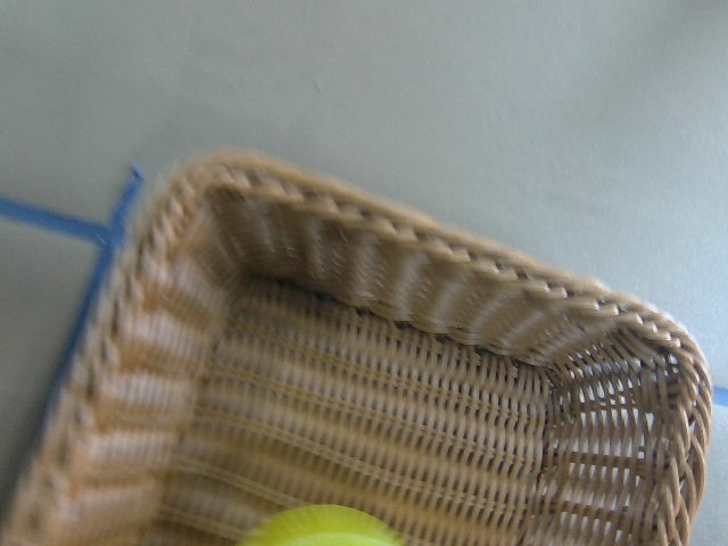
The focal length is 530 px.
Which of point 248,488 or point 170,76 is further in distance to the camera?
point 170,76

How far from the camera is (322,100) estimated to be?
11.69 inches

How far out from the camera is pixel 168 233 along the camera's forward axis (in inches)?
8.08

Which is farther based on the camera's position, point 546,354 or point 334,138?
point 334,138

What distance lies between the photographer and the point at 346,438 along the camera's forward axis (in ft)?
0.846

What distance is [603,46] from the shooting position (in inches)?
13.22

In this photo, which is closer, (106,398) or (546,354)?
(106,398)

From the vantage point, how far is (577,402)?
0.266 m

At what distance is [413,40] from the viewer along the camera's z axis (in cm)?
31.4

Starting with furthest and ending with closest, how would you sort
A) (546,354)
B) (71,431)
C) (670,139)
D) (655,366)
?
1. (670,139)
2. (546,354)
3. (655,366)
4. (71,431)

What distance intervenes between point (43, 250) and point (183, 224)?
0.294 ft

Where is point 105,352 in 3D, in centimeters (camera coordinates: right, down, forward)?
(-9.5, 2.8, 19.3)

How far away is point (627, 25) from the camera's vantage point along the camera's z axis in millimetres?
342

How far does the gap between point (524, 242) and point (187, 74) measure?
0.683ft

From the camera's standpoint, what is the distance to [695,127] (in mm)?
336

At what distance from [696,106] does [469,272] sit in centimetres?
23.0

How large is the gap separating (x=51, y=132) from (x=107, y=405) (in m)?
0.154

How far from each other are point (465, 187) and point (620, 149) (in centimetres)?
10.5

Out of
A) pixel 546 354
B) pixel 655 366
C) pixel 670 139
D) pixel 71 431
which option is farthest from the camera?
pixel 670 139

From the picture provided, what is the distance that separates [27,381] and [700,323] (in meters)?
0.355

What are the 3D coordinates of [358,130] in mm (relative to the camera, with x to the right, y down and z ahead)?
(-3, -82, 297)

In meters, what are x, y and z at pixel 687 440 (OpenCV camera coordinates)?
(0.135, 0.069, 0.220)

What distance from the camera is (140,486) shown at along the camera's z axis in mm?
226
